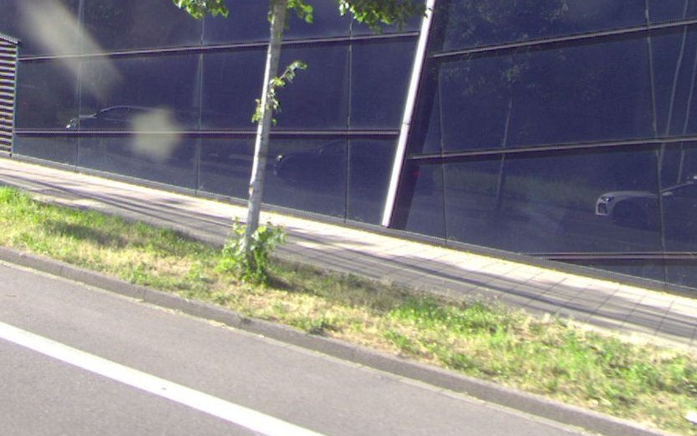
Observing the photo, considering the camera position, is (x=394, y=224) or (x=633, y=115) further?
(x=394, y=224)

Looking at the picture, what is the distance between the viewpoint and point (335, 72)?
1230 centimetres

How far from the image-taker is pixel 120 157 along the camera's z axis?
46.6 feet

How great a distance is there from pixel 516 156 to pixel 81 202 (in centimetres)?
595

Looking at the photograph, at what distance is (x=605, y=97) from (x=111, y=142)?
817cm

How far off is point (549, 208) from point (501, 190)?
2.17ft

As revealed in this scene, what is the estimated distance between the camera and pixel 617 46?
10.7 meters

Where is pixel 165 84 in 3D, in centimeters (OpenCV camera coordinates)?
(-313, -216, 1367)

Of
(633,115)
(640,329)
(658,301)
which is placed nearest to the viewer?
(640,329)

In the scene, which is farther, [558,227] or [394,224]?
[394,224]

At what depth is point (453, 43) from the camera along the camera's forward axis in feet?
37.9

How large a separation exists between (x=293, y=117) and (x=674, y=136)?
524 centimetres

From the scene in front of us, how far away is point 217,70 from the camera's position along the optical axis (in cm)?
1316

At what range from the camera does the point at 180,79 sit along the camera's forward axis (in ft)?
44.4

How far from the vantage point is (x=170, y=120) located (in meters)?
13.6

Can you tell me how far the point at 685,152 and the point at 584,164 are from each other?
45.2 inches

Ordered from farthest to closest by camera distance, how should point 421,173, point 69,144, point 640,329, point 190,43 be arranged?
point 69,144 > point 190,43 > point 421,173 > point 640,329

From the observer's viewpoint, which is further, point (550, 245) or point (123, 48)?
point (123, 48)

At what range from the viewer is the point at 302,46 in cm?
1253

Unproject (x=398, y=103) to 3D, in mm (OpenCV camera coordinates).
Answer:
(693, -1590, 11918)

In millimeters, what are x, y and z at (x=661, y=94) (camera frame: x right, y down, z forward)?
(3785, -1479, 10523)

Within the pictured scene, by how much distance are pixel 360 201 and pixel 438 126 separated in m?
1.55

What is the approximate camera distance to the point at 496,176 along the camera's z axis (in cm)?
1141
